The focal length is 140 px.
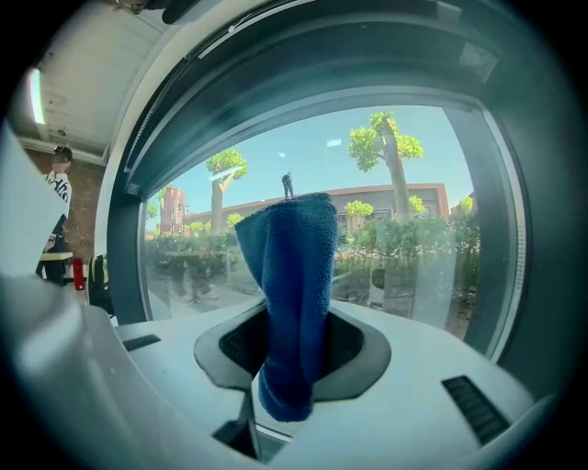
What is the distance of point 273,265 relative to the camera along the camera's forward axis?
80 millimetres

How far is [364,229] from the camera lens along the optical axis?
0.516 ft

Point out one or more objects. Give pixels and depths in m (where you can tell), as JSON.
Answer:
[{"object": "glass", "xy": [413, 221]}, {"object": "cloth", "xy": [292, 295], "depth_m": 0.074}]

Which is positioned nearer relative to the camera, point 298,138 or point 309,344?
point 309,344

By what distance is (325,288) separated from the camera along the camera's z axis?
7.1cm

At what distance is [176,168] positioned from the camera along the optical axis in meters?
0.236

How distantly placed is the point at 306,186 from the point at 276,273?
0.432ft

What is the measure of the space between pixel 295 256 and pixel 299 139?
0.554 ft

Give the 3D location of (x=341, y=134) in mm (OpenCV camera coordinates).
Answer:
(61, -126, 151)

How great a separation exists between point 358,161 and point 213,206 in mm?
251

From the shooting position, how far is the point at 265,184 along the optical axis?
19.8cm

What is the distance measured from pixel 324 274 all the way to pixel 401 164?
0.541ft

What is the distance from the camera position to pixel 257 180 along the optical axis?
0.202 m

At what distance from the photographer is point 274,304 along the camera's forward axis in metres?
0.077

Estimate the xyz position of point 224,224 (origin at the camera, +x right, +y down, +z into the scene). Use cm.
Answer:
(-12.2, -1.4, 23.0)

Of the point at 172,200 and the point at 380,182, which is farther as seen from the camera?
the point at 172,200

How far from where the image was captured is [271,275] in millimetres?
79

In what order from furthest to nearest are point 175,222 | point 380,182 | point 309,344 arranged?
point 175,222 → point 380,182 → point 309,344
